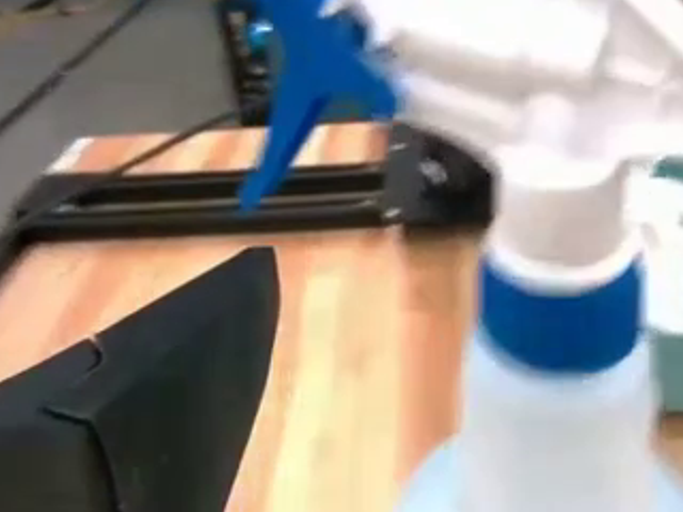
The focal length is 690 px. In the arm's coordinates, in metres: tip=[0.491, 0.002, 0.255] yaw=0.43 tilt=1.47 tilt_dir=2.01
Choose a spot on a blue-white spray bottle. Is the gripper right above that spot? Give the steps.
Blue-white spray bottle: pixel (566, 197)
Where the gripper would land: (503, 444)
Gap right in the image ≈ 0.012 m
Gap up in the image ≈ 0.008 m
Image right, in the arm's axes = (cos(yaw), sin(yaw)) = (cos(0.43), sin(0.43)) = (0.909, 0.417)
Image up, in the arm's axes = (-sin(yaw), cos(yaw)) = (-0.417, 0.909)
Move = gap right × image right + gap up × image up = 0.012 × (0.909, 0.417) + 0.008 × (-0.417, 0.909) = (0.008, 0.012) m
Goal = tip + move = (0.491, 0.002) + (0.008, 0.012) = (0.499, 0.014) m
Length of the move = √(0.008² + 0.012²) = 0.014 m
Lined up (within 0.02 m)? 0.014 < 0.02, so yes
